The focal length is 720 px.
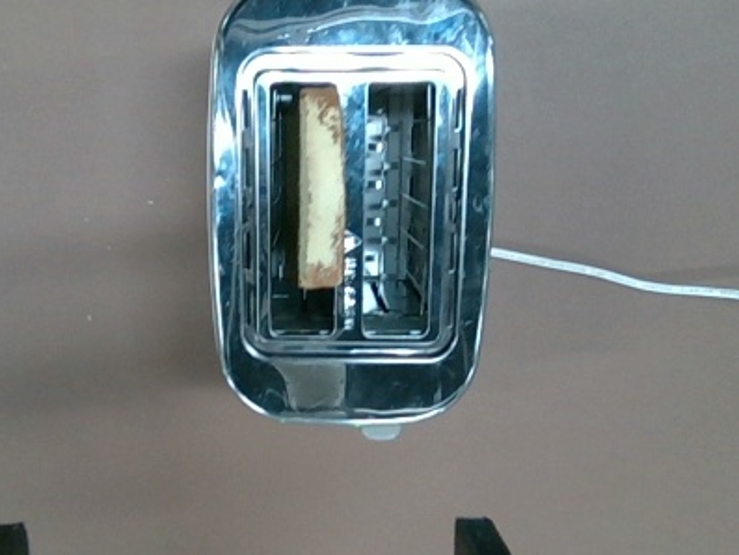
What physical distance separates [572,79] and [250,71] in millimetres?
292

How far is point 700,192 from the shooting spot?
1.934 ft

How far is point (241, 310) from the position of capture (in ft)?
1.296

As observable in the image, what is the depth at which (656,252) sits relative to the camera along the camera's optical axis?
0.596 metres

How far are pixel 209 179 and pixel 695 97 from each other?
0.393 meters

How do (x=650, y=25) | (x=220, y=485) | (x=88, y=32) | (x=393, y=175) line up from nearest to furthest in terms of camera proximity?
1. (x=393, y=175)
2. (x=88, y=32)
3. (x=650, y=25)
4. (x=220, y=485)

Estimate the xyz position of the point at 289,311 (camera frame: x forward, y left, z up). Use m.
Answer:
(0.409, 0.046, -0.020)

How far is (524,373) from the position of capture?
1.989ft

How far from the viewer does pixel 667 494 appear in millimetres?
638

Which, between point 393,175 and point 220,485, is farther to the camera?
point 220,485

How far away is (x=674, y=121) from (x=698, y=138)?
0.077 feet

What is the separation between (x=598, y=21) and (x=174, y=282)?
382 millimetres

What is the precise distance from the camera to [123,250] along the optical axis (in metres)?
0.559

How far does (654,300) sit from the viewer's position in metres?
0.603

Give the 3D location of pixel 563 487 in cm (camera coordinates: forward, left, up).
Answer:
(62.8, -16.1, -17.7)

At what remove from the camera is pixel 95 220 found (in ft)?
1.813

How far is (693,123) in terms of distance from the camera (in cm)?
57.9

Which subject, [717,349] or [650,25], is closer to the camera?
[650,25]

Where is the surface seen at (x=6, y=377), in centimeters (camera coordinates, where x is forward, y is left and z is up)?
(57.1, 30.2, -8.3)

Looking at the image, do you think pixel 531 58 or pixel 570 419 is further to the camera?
pixel 570 419

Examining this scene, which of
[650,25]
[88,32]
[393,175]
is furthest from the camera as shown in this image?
[650,25]

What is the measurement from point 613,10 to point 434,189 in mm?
264

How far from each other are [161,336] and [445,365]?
26.7cm
